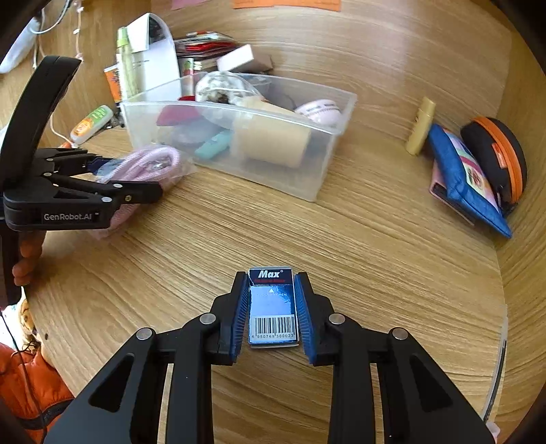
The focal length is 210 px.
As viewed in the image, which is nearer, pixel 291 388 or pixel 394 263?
pixel 291 388

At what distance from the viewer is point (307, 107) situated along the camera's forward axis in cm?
20.2

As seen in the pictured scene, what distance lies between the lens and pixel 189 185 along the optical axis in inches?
7.57

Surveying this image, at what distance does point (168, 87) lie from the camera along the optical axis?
232 mm

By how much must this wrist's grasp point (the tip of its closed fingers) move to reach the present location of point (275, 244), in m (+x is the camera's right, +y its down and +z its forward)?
(0.003, -0.024, 0.024)

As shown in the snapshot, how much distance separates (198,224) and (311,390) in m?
0.14

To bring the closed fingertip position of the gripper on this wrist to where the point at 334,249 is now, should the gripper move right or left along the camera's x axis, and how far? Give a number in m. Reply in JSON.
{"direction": "right", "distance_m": 0.047}

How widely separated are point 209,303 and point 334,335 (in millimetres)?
80

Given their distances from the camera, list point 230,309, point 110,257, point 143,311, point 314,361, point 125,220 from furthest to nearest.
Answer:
point 125,220 > point 110,257 > point 143,311 > point 230,309 > point 314,361

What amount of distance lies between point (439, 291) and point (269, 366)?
14.6cm

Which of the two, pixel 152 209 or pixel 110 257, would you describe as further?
pixel 152 209

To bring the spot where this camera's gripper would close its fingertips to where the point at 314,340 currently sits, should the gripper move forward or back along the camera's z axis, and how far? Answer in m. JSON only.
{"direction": "back", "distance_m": 0.060}

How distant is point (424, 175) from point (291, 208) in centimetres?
22.1

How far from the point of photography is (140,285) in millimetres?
124

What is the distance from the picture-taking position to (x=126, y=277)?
0.13 meters

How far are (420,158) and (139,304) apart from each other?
406 mm

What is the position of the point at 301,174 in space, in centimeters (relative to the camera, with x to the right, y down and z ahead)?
(2.5, -4.2, 16.5)

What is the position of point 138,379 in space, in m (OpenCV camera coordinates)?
(-0.041, 0.047, 0.043)

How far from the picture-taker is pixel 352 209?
0.596 ft

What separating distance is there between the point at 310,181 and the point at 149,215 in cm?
14.2

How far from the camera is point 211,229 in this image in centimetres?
16.0

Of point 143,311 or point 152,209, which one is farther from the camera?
point 152,209

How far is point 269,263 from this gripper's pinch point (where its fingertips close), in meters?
0.02

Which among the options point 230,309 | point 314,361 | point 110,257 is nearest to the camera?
point 314,361

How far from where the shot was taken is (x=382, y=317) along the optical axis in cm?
11.7

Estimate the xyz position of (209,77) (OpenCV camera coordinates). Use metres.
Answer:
(-0.070, -0.173, 0.192)

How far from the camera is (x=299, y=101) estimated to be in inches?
10.09
